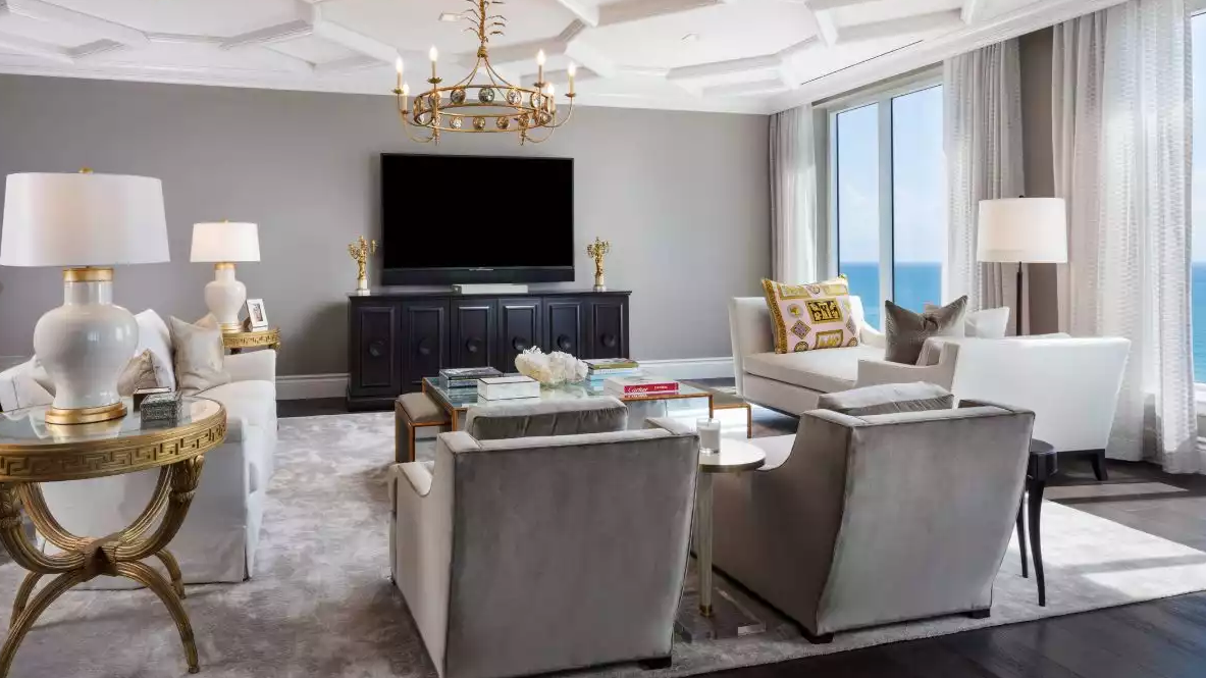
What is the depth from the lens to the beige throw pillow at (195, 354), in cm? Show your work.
Edge pixels: (201, 321), (201, 392)
Actual size across the line of sight ~ 33.3 cm
Apparent size = 392 - 321 = 71 px
Focal length ~ 780 px
Distance = focal length * actual size / apparent size = 780 * 33.3 / 71 = 365.8 cm
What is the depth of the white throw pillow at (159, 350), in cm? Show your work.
Edge pixels: (150, 308), (158, 386)
Actual size across the line of sight ~ 34.5 cm
Apparent size = sqrt((158 - 150)**2 + (386 - 308)**2) = 78 px
Distance = focal length * actual size / apparent size = 780 * 34.5 / 78 = 345.0 cm
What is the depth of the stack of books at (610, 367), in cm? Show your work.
Edge pixels: (588, 369), (639, 365)
Actual size across the line of sight ~ 28.8 cm
Apparent size = sqrt((639 - 588)**2 + (369 - 365)**2) = 51 px
Distance = focal length * actual size / apparent size = 780 * 28.8 / 51 = 440.5 cm
